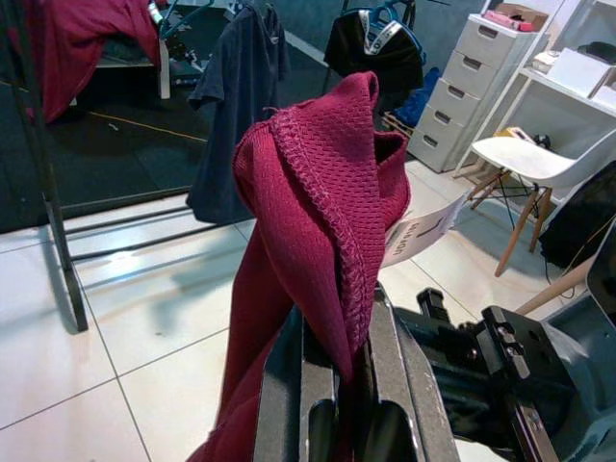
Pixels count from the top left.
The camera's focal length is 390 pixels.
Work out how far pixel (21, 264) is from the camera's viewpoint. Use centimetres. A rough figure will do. 111 centimetres
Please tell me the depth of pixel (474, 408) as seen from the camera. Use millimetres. 150 millimetres
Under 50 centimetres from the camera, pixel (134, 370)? no
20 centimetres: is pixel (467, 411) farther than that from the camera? no
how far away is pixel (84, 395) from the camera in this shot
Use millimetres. 909 millimetres
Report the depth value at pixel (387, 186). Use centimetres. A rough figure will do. 10 centimetres
